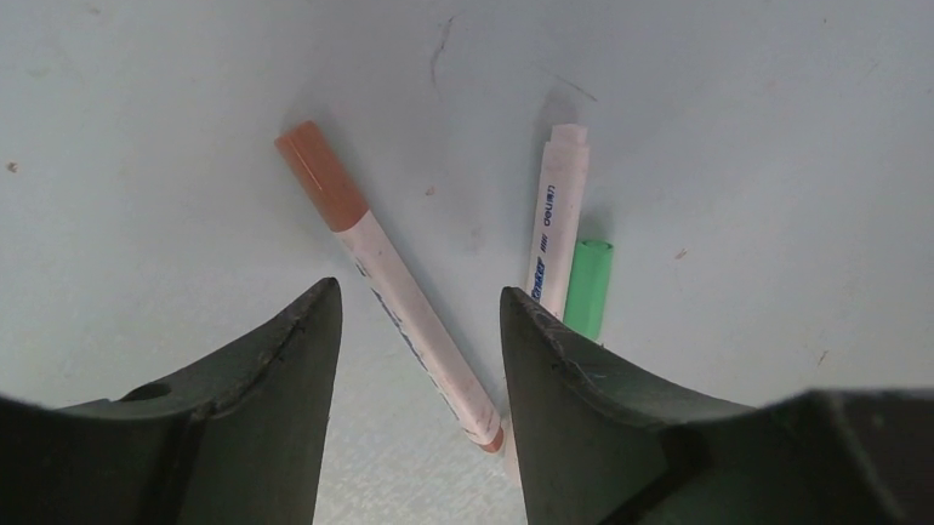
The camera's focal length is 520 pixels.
**Question:** The green cap at pixel (592, 252) to the marker at pixel (322, 173), how far, in m?
**Answer:** Around 0.085 m

**Question:** Is the marker at pixel (322, 173)'s width under 0.026 m?
**Answer:** Yes

